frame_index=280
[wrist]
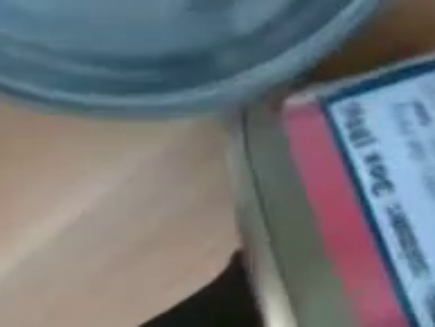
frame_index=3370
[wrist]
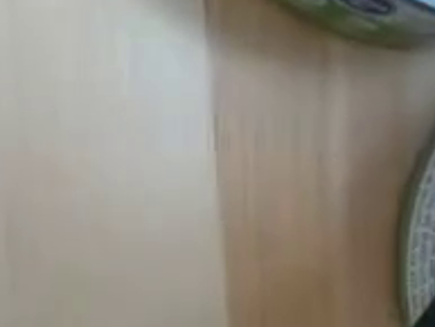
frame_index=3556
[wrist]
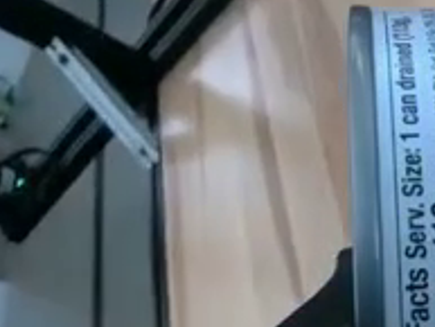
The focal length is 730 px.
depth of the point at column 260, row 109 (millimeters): 603
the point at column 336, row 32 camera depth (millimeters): 551
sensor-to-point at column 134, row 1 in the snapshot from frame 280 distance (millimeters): 92
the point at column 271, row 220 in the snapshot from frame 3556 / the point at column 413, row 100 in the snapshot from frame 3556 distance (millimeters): 443
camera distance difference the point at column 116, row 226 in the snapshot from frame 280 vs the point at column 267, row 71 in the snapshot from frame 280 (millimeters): 47
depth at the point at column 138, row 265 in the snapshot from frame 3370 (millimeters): 127
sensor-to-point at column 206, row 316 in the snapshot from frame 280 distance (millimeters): 86
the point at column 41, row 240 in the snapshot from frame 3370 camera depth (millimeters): 123
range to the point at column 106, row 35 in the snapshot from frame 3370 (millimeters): 125
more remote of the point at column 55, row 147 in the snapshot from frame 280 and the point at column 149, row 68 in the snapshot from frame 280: point at column 55, row 147 in the snapshot from frame 280
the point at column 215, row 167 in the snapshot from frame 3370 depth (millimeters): 130
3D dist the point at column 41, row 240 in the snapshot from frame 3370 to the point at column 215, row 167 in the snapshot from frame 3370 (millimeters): 29
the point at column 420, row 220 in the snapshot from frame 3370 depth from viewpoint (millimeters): 129
